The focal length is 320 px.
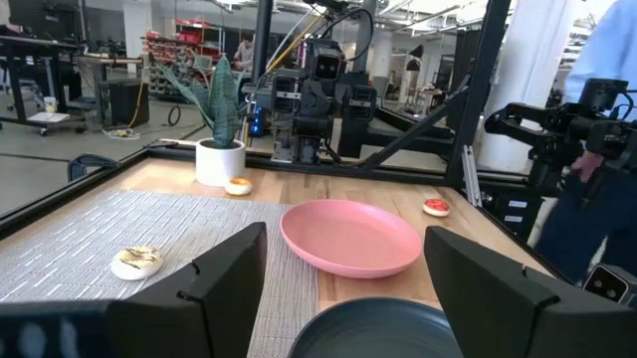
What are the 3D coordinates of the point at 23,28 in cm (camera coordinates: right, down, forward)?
(-259.2, -133.9, 278.2)

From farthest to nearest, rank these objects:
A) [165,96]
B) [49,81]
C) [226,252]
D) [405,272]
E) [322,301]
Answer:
[165,96]
[49,81]
[405,272]
[322,301]
[226,252]

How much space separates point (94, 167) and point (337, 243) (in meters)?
0.484

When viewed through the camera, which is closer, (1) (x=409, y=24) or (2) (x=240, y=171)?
(2) (x=240, y=171)

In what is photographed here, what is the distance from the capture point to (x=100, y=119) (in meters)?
3.232

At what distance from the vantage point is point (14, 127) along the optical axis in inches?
113.19

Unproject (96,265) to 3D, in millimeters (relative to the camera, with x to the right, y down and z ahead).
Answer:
(-245, 90, 346)

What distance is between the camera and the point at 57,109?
10.275ft

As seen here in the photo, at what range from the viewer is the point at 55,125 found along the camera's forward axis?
2.969 m

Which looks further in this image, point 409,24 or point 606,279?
point 409,24

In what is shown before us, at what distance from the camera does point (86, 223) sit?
16.53 inches

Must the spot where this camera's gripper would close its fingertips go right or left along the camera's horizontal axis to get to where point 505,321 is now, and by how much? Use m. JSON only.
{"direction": "right", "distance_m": 0.030}

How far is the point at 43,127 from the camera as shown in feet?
9.488

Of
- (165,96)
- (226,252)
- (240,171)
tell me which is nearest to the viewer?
(226,252)

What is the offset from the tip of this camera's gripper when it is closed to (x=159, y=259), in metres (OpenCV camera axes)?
(-0.182, 0.063, 0.231)

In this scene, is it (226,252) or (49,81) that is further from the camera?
(49,81)

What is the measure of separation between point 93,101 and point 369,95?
3726 mm

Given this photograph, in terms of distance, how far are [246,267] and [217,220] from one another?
16.19 inches

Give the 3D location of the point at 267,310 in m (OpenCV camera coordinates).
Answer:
(-0.053, 0.126, 0.314)

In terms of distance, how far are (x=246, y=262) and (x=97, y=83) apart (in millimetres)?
3925

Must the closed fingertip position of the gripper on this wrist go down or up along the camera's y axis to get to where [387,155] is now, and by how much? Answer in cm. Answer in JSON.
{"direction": "up", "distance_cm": 8.1}

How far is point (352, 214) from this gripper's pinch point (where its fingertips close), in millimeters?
397

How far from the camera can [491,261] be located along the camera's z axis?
0.259 feet

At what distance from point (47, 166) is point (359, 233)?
106.25 inches

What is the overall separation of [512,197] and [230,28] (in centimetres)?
368.8

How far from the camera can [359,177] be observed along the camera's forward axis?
2.392 feet

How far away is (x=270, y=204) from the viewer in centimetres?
53.8
